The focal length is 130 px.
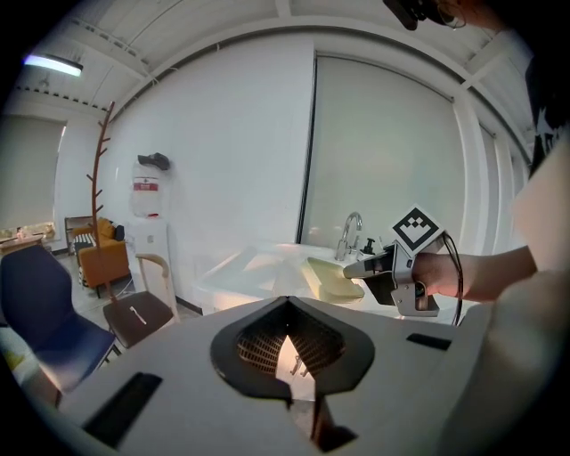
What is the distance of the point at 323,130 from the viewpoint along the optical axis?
0.82 metres

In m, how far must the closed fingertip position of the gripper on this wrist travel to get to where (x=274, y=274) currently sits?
0.43

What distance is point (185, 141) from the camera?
0.84 m

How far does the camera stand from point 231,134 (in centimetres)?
77.1

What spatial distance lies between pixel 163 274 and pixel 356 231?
119.1 cm

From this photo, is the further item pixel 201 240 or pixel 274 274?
pixel 201 240

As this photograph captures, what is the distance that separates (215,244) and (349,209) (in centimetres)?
96.5

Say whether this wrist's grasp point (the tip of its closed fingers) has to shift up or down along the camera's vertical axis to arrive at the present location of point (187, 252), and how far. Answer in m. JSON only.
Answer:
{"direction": "down", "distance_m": 0.146}

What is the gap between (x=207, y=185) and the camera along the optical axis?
0.84 metres

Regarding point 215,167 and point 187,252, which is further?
point 187,252

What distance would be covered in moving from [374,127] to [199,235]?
5.041 ft

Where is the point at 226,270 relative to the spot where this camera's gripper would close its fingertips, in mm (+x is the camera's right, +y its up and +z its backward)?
(-215, -98, -336)

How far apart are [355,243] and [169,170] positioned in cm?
151.2

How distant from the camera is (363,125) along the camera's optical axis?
76.7 centimetres

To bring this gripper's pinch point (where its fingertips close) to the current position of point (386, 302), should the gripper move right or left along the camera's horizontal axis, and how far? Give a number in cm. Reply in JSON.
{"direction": "right", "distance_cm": 17.9}

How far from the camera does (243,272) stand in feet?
1.55

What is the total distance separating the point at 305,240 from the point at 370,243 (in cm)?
41.4

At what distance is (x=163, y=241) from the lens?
0.91m

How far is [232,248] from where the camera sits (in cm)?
86.5

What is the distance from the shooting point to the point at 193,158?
0.84 metres

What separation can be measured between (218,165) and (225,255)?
0.62 meters

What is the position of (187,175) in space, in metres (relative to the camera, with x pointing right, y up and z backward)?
(-0.748, 0.401, -0.863)

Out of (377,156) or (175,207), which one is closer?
(377,156)

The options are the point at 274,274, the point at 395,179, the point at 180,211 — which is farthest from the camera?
the point at 180,211

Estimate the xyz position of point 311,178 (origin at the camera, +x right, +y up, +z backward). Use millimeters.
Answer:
(179, 337, -875)

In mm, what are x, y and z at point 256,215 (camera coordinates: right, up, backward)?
(-171, 79, -806)

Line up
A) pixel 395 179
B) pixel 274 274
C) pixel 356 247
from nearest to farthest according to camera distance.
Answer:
1. pixel 274 274
2. pixel 356 247
3. pixel 395 179
